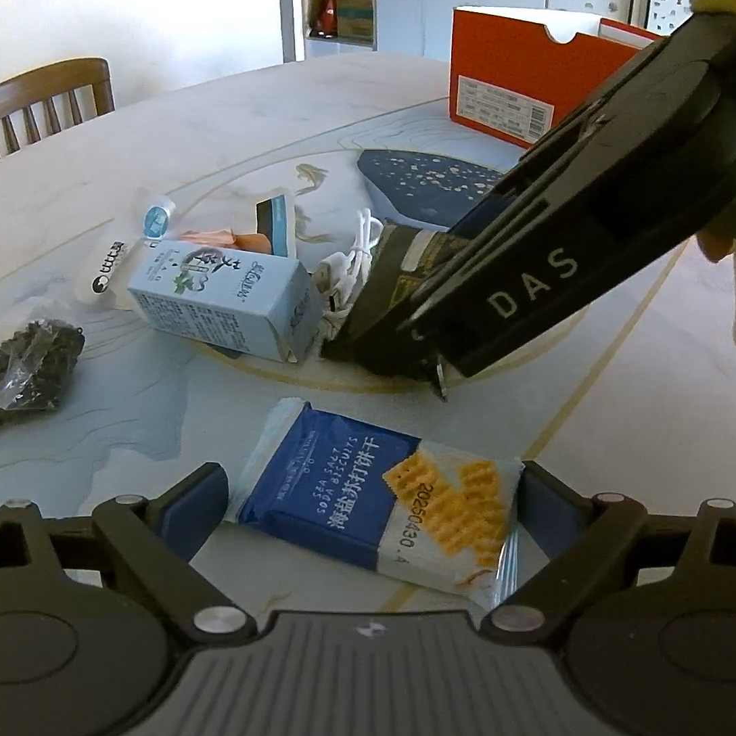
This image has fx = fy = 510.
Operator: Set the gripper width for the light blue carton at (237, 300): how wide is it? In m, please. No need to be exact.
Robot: Close to 0.04 m.
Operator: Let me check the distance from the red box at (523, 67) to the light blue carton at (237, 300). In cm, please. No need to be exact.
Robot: That's roughly 32 cm.
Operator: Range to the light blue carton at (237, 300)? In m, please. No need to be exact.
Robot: It's roughly 0.17 m from the lens.
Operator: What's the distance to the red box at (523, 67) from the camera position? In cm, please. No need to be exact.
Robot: I'd estimate 35 cm.
